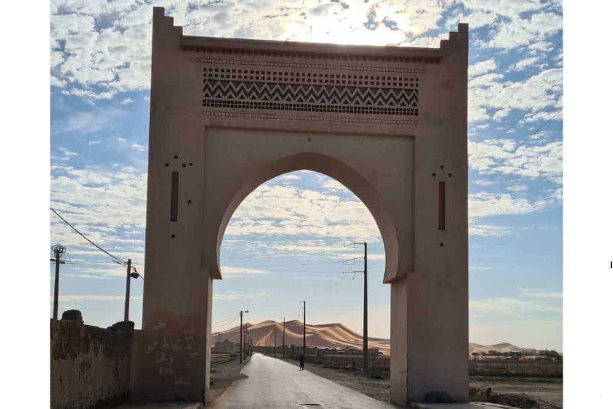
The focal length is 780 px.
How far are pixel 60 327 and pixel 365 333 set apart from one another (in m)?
22.8

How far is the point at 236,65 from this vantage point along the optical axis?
566 inches

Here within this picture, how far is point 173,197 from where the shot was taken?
14.0 metres

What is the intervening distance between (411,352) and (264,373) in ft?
64.9

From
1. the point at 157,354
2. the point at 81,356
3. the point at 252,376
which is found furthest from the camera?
the point at 252,376

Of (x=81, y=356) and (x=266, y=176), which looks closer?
(x=81, y=356)

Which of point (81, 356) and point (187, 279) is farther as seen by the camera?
point (187, 279)

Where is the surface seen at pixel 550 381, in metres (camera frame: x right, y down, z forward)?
(10.56, 7.67, 33.78)

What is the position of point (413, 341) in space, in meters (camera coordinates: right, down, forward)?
(1.91, 2.43, 13.92)

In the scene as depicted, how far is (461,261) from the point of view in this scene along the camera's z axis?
14258mm

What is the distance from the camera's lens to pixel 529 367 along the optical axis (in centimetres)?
5088

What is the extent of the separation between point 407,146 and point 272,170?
2.61m

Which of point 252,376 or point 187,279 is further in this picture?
point 252,376

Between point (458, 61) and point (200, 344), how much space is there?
706cm

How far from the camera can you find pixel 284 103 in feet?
47.3

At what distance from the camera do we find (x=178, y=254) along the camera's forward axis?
13867mm

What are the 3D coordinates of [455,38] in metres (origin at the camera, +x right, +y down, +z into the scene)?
(2.83, -3.15, 14.79)

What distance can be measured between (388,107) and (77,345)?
7203mm

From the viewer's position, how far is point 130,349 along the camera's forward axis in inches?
527

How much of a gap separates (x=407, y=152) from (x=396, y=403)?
186 inches

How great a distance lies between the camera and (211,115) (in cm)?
1430

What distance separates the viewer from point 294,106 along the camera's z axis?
14422 millimetres

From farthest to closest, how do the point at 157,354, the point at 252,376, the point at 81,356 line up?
the point at 252,376 > the point at 157,354 > the point at 81,356
